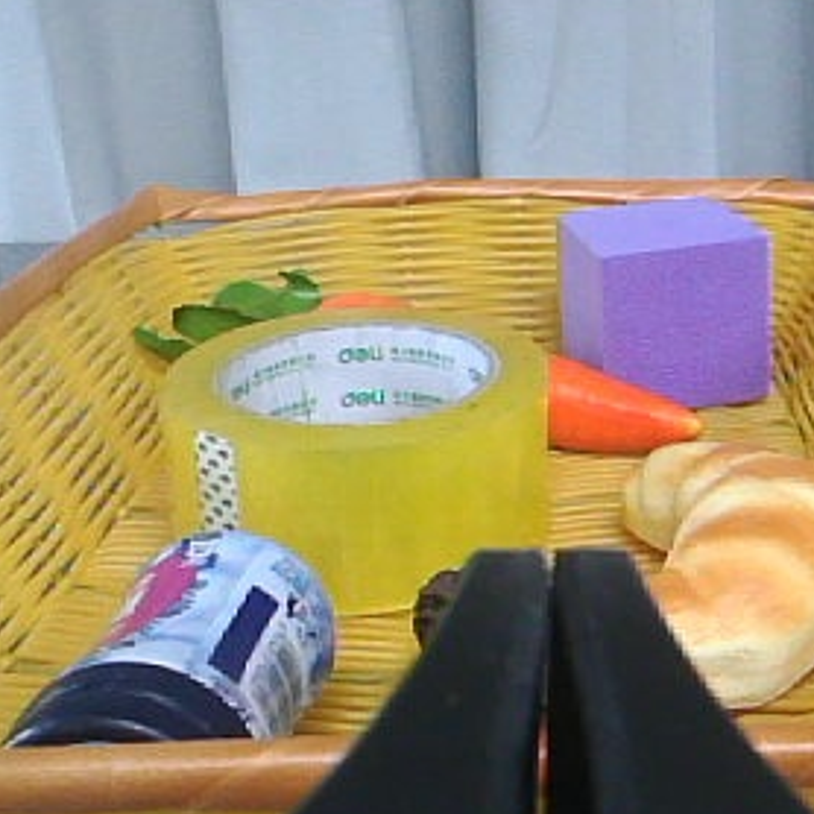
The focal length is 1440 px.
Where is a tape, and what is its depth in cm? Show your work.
Position in the image: (376, 440)
Endpoints: (169, 466), (546, 458)
Apparent span = √((546 - 169)² + (466 - 458)²) = 377 px
Real span ≈ 10.2 cm
Depth = focal length × real span / apparent span = 1440 × 10.2 / 377 = 39.0 cm
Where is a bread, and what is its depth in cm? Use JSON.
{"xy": [762, 587], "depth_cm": 32.2}
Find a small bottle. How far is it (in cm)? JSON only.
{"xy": [221, 642], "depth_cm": 27.6}
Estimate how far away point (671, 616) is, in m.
0.32
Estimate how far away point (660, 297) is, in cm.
48.3
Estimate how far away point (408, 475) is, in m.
0.37
